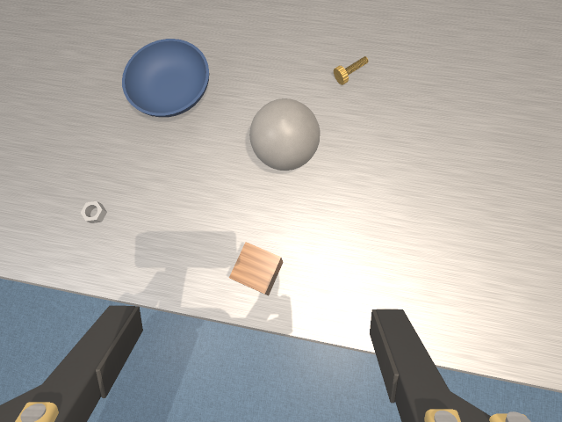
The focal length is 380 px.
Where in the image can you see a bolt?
(344,73)

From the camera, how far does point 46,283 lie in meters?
0.367

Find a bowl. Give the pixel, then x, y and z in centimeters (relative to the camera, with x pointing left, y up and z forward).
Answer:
(166, 77), at (12.7, 14.8, 41.7)

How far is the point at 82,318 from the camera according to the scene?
1.195 meters

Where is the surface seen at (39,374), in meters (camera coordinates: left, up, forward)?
(0.743, -0.502, 1.158)

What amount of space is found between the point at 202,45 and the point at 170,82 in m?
0.059

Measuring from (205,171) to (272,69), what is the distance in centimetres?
13.9

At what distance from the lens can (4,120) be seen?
0.420 metres

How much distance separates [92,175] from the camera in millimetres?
395

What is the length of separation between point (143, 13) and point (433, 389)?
0.495m

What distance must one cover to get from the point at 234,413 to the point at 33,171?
948 millimetres

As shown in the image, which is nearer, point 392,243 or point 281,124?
point 281,124

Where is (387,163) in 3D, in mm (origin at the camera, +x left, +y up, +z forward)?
(-107, 47, 378)

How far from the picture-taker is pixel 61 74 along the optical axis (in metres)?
0.431

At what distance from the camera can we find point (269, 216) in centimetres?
37.1

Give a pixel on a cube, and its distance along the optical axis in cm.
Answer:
(256, 268), 32.4 cm

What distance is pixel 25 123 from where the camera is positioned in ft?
1.367

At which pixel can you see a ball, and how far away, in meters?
(284, 134), 0.324 meters

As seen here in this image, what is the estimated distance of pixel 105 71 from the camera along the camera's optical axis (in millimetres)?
429

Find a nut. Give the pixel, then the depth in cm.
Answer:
(90, 208), 38.0 cm

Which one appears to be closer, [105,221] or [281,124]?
[281,124]
